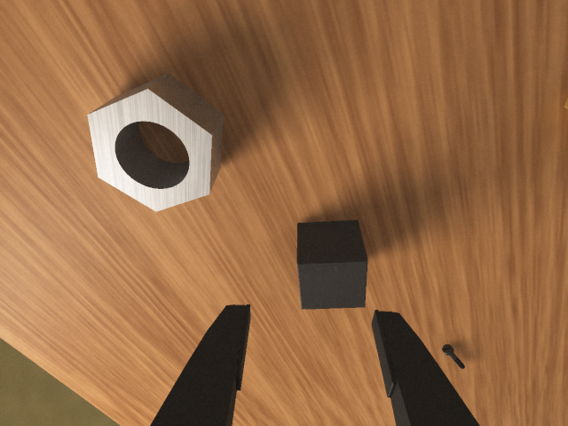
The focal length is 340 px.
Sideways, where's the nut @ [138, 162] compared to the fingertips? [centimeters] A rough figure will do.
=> 6 cm left.
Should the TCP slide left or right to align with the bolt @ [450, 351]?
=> Right.
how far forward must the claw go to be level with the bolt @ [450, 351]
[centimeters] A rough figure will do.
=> 4 cm.
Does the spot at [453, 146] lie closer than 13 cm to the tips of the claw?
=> Yes.
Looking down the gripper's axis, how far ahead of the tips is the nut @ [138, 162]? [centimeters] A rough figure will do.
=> 3 cm.
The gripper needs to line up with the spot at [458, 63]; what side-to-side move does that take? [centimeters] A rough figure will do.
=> 5 cm right.
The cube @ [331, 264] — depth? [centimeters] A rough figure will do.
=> 13 cm.
